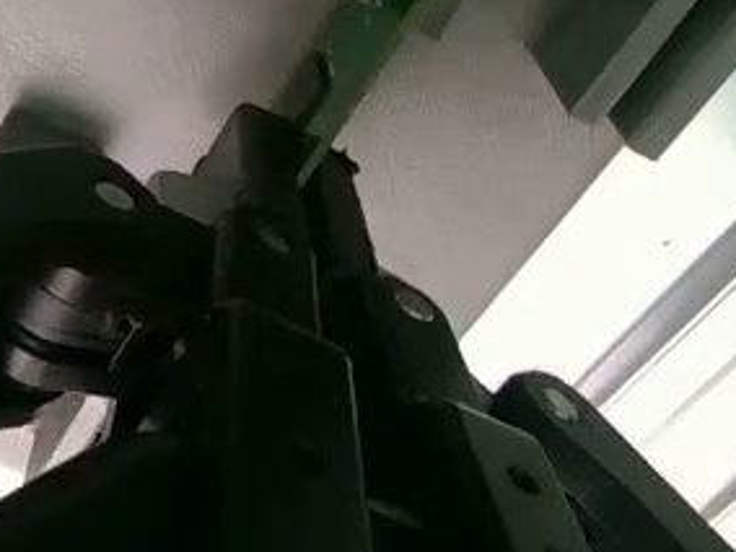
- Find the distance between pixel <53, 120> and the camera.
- 0.159 meters
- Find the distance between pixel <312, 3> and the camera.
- 0.153 meters
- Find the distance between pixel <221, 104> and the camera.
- 0.161 meters
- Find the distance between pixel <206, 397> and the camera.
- 0.091 meters
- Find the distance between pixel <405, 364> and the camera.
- 0.118 meters
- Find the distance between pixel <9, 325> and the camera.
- 0.107 meters
